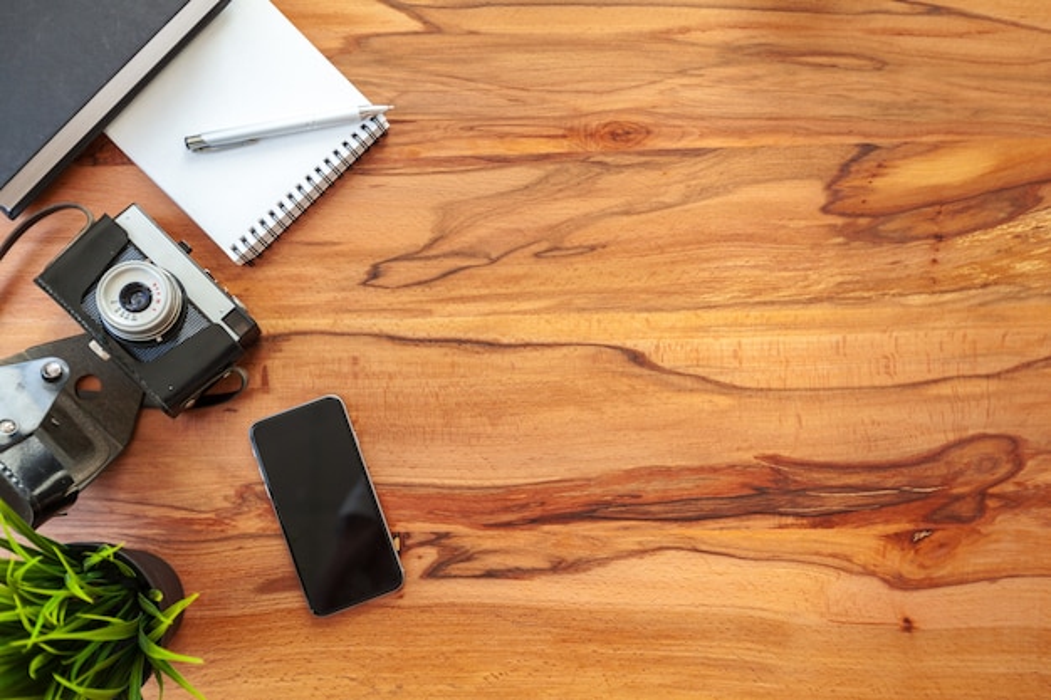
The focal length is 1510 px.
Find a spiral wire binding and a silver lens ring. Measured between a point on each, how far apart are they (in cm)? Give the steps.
Spiral wire binding: pixel (308, 190), depth ≈ 102.1 cm
Silver lens ring: pixel (138, 301), depth ≈ 96.4 cm
Difference in the image plane ≈ 12.6 cm
Depth difference = 102.1 - 96.4 = 5.7 cm
Total distance = sqrt(difference in the image plane^2 + depth difference^2) = sqrt(12.6^2 + 5.7^2) = 13.8 cm
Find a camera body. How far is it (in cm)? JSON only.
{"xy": [150, 308], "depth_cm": 96.1}
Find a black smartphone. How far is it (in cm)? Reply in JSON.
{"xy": [326, 506], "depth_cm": 101.7}
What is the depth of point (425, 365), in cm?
102.9
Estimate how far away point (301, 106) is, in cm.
102.9
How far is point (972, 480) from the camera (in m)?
1.032
